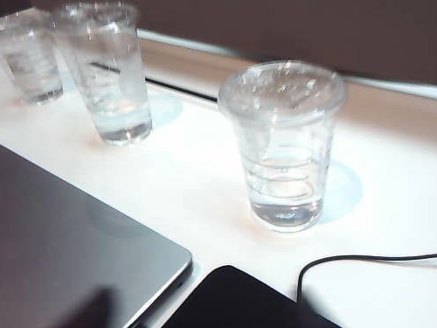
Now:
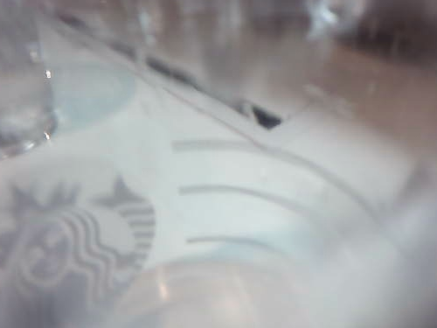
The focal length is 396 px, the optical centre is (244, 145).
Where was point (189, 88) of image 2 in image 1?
[214, 103]
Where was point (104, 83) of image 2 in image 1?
[167, 105]
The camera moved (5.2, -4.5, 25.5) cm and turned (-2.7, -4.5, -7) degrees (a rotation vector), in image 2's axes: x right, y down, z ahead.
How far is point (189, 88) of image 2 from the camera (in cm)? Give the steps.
In image 1: (214, 103)
Lens distortion: small
With the camera's turn undone = (214, 103) rotated by (2.7, 4.5, 7) degrees = (251, 83)
Disparity in x = 251 − 189 = 62 px
Pixels from centre = 251 − 244 = 7 px
Depth = (focal length × move right − pixels from centre × move ahead) / disparity = (396 × 5.2 − 7 × 25.5) / 62 = (2059.2 − 178.5) / 62 = 1880.7 / 62 = 30.3 cm
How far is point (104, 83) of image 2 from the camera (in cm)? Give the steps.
In image 1: (167, 105)
Lens distortion: small
With the camera's turn undone = (167, 105) rotated by (2.7, 4.5, 7) degrees = (205, 79)
Disparity in x = 205 − 104 = 101 px
Pixels from centre = 205 − 244 = -39 px
Depth = (focal length × move right − pixels from centre × move ahead) / disparity = (396 × 5.2 − (-39) × 25.5) / 101 = (2059.2 − (-994.5)) / 101 = 3053.7 / 101 = 30.2 cm
